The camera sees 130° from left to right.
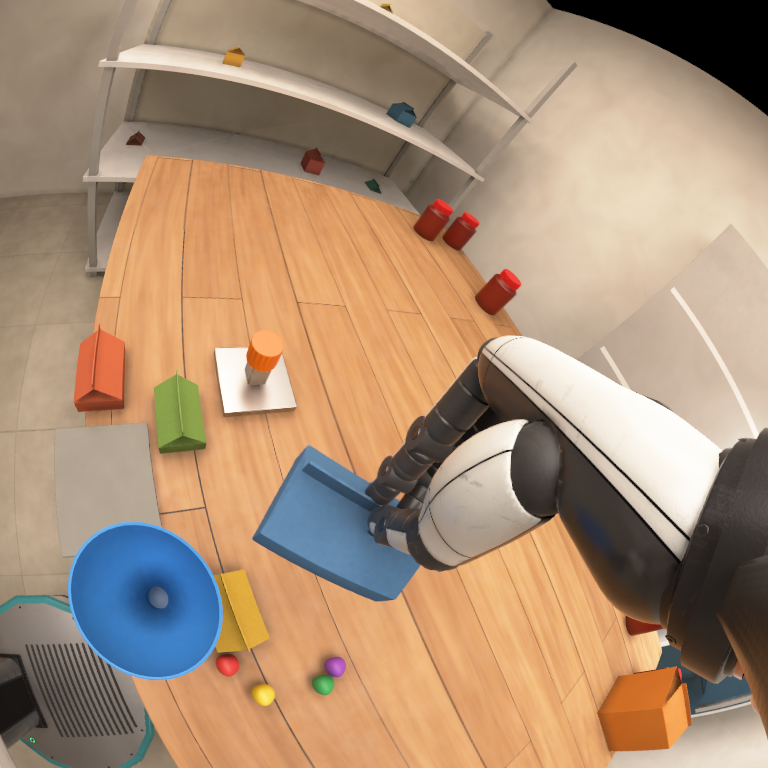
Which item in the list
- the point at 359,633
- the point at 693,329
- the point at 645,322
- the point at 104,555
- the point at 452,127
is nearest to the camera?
the point at 104,555

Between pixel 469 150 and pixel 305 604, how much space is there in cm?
312.5

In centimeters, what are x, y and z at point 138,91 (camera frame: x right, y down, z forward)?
(-155.1, -184.8, 114.3)

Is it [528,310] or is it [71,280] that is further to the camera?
[528,310]

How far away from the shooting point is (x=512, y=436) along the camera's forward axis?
0.100m

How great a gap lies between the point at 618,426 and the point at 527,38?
11.665 ft

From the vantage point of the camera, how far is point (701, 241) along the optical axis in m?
1.147

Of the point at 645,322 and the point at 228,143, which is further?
the point at 228,143

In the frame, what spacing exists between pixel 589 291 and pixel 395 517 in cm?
213.1

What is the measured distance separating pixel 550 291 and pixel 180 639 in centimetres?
234.2

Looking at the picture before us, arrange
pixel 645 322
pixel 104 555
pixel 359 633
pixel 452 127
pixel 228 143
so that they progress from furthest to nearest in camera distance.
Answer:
pixel 452 127 → pixel 228 143 → pixel 645 322 → pixel 359 633 → pixel 104 555

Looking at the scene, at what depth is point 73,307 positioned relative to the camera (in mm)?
1225

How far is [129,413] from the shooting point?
1.463 ft

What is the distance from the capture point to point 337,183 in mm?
1990

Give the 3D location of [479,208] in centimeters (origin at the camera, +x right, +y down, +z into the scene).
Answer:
(75.4, -138.6, 235.5)

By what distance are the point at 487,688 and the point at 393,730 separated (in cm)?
22.6

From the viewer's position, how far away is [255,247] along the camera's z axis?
2.710ft

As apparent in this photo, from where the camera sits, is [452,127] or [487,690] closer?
[487,690]

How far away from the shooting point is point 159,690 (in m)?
0.246

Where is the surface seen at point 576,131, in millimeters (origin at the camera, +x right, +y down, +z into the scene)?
(1323, -1735, 1599)

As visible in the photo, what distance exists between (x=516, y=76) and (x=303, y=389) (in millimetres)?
3078

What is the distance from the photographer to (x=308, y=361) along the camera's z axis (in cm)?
71.0

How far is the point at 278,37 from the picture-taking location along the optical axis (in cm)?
125.5
